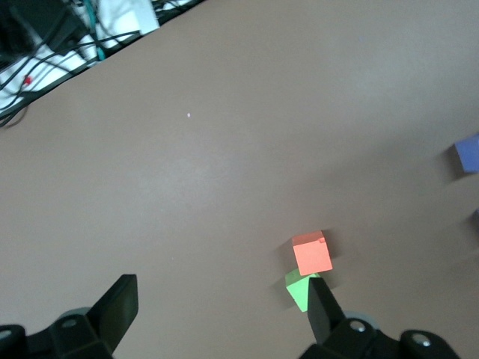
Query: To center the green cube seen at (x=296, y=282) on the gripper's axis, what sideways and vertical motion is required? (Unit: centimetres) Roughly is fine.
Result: Right 11 cm, down 16 cm.
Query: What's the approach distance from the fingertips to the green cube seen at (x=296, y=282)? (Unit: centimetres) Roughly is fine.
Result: 37 cm.
